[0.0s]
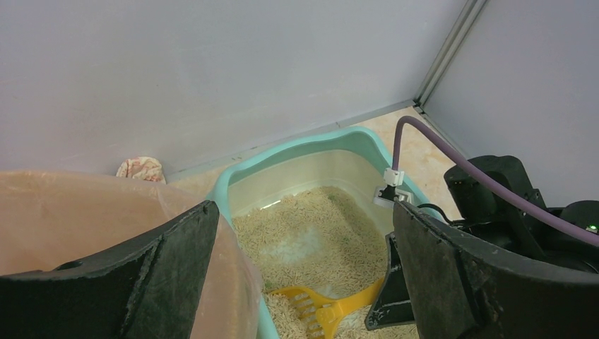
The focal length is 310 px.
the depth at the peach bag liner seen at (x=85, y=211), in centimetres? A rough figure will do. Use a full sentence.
The distance from the camera to the peach bag liner seen at (x=85, y=211) is 24 centimetres.
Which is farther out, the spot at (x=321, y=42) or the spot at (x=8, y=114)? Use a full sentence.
In terms of distance to the camera, between the spot at (x=321, y=42) and the spot at (x=8, y=114) the larger belongs to the spot at (x=321, y=42).
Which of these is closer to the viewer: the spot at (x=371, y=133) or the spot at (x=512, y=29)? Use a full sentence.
The spot at (x=371, y=133) and the spot at (x=512, y=29) differ in depth, and the closer of them is the spot at (x=371, y=133).
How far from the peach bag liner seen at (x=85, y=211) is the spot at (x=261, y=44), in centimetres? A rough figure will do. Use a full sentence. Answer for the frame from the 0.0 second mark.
Between the spot at (x=261, y=44) and the peach bag liner seen at (x=85, y=211), the distance is 36 centimetres.
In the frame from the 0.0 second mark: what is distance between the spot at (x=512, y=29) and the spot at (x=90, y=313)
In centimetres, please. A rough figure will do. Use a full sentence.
Taking depth into account, the spot at (x=512, y=29) and the spot at (x=90, y=313) are 79 centimetres apart.
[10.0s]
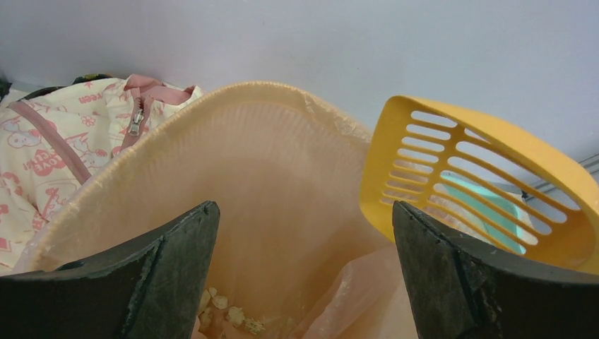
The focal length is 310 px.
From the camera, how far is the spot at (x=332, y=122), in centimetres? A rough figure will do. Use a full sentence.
The spot at (x=332, y=122) lies at roughly 26 centimetres from the camera.
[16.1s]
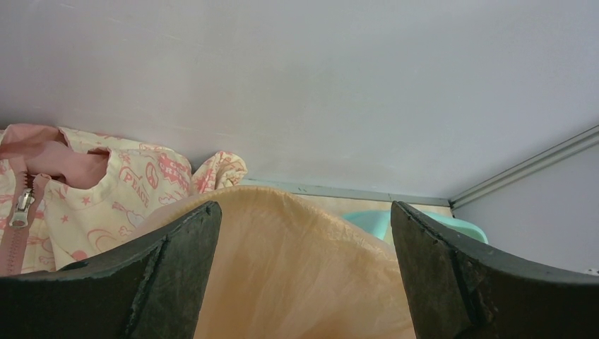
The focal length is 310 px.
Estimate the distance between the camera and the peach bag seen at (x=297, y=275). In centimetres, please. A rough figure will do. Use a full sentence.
From where the picture was taken, the peach bag seen at (x=297, y=275) is about 23 centimetres away.
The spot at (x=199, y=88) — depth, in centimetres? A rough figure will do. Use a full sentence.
The range from the camera to the spot at (x=199, y=88) is 39 centimetres.
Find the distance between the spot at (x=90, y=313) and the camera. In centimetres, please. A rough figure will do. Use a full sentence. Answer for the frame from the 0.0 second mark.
The spot at (x=90, y=313) appears at a camera distance of 6 centimetres.
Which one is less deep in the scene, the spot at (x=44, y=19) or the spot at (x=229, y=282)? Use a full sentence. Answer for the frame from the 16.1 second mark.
Comparing the spot at (x=44, y=19) with the spot at (x=229, y=282), the nearer to the camera is the spot at (x=229, y=282).
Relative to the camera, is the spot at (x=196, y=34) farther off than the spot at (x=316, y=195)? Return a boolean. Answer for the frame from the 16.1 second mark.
false
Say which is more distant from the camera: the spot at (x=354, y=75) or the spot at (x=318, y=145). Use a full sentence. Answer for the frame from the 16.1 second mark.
Of the spot at (x=354, y=75) and the spot at (x=318, y=145), the one with the larger depth is the spot at (x=318, y=145).
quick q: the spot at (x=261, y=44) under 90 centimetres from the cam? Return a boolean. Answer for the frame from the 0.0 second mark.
true
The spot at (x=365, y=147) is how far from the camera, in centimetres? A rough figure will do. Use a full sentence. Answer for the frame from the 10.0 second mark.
The camera sees the spot at (x=365, y=147) at a depth of 26 centimetres.
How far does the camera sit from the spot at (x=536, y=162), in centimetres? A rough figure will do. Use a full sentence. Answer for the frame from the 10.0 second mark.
From the look of it, the spot at (x=536, y=162) is 11 centimetres from the camera.
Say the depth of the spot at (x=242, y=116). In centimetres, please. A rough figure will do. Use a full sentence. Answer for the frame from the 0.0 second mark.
The camera sees the spot at (x=242, y=116) at a depth of 60 centimetres.
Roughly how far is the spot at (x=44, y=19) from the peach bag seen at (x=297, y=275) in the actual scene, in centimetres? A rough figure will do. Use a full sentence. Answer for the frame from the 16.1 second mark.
Measured in 3D, the distance from the spot at (x=44, y=19) to the peach bag seen at (x=297, y=275) is 33 centimetres.
